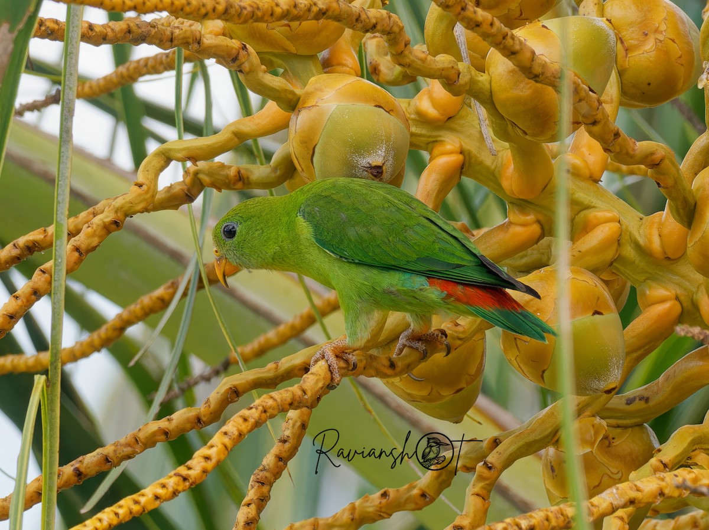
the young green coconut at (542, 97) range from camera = 37 cm
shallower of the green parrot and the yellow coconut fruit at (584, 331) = the yellow coconut fruit
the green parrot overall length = 15 cm
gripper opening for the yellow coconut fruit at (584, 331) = 5 cm
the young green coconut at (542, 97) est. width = 5 cm
